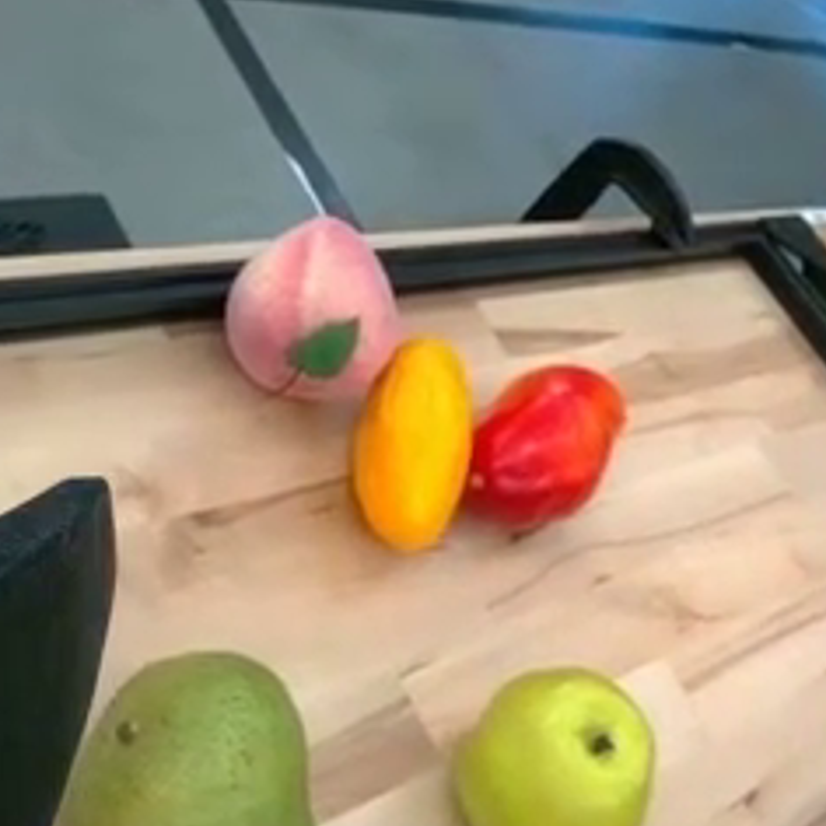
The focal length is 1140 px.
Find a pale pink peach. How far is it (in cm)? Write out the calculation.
Pixel: (309, 285)
Endpoints: (273, 242), (350, 395)
Apparent span = √((350 − 273)² + (395 − 242)²) = 171 px
Actual span ≈ 7.7 cm
Distance = focal length × actual span ÷ apparent span = 1140 × 7.7 ÷ 171 = 51.3 cm
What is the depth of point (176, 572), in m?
0.452
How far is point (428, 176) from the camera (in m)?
2.371
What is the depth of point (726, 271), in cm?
83.6
